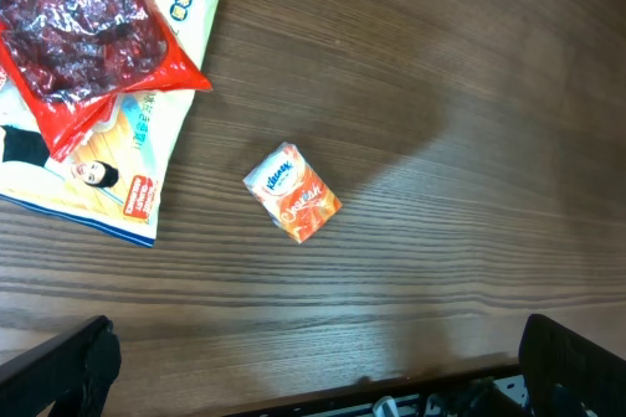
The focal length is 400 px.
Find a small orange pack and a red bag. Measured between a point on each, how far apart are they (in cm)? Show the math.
Small orange pack: pixel (285, 183), depth: about 32.8 cm
Red bag: pixel (68, 25), depth: about 22.2 cm
Gap in the image plane: about 14.0 cm
Depth gap = 32.8 - 22.2 = 10.6 cm
Distance = sqrt(gap in the image plane^2 + depth gap^2) = sqrt(14.0^2 + 10.6^2) = 17.6 cm
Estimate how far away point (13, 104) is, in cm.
22.5
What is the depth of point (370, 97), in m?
0.385
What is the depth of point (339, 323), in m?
0.416
